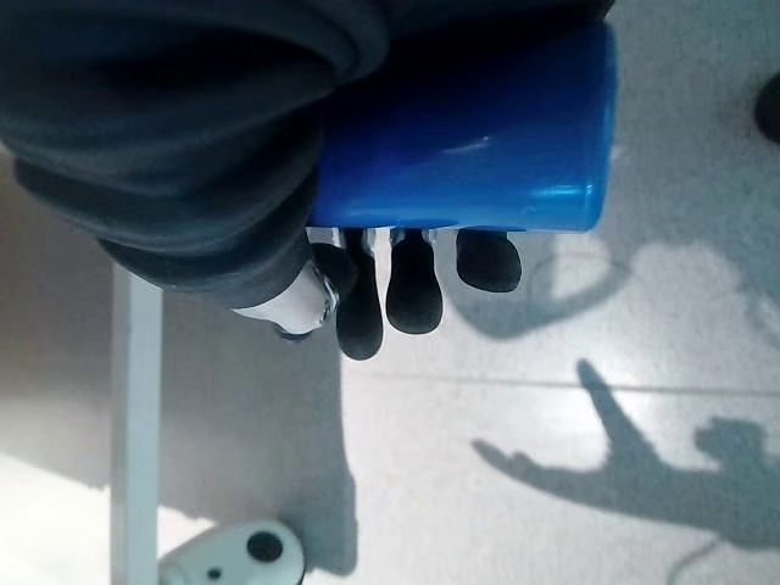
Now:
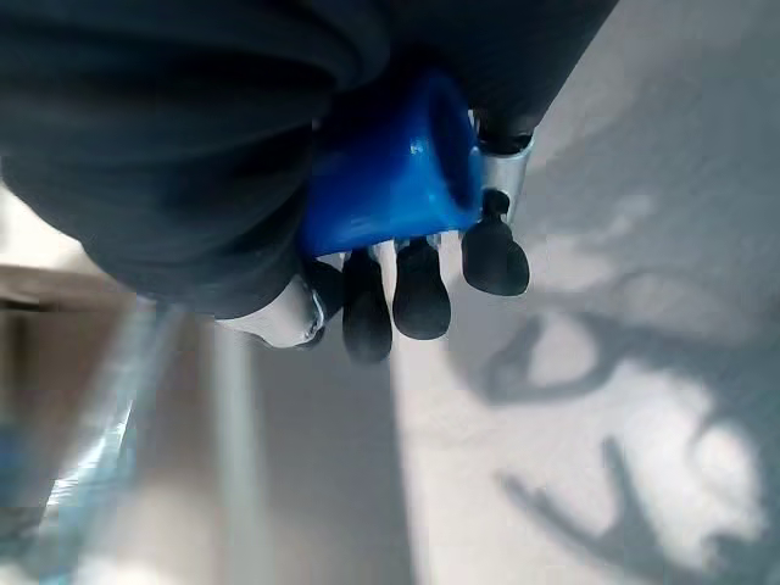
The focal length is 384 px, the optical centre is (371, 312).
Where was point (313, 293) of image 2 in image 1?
on the gripper
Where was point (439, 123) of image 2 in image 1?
moved
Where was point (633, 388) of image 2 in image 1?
hidden
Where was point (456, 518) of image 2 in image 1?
hidden
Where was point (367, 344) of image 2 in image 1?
moved
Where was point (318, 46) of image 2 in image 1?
on the gripper
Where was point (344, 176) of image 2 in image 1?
moved
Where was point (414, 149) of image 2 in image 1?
moved
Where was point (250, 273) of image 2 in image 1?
on the gripper
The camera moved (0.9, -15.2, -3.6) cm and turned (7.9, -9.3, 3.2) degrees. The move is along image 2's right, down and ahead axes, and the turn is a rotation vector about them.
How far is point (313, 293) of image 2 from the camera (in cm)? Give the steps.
In image 1: it moves with the camera, so can't triangulate
Depth by eye ≈ 10.5 cm
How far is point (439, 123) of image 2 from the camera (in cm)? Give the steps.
In image 1: it moved, so can't triangulate
Depth by eye ≈ 8.0 cm
